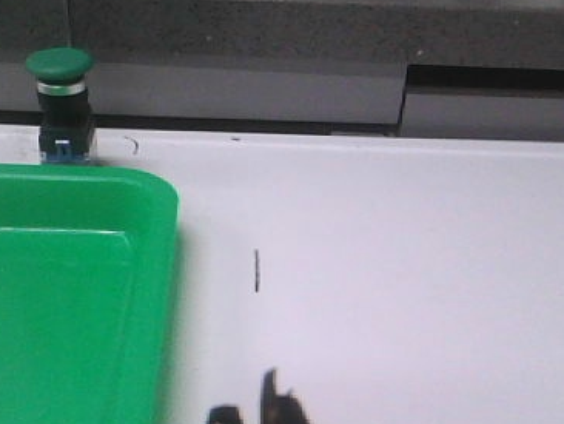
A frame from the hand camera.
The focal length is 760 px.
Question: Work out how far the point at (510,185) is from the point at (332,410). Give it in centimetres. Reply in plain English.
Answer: The point at (332,410) lies at a distance from the point at (510,185) of about 23.9 cm.

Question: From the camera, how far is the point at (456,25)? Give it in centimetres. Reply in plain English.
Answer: The point at (456,25) has a depth from the camera of 50.0 cm.

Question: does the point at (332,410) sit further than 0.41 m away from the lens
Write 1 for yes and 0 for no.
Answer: 0

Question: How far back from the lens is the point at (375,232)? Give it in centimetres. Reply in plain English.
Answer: The point at (375,232) lies at roughly 43.8 cm from the camera.

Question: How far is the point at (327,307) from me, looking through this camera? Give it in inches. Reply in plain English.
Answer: The distance between the lens and the point at (327,307) is 14.8 in.

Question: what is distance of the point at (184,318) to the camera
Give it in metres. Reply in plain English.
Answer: Relative to the camera, the point at (184,318) sits at a depth of 0.360 m.

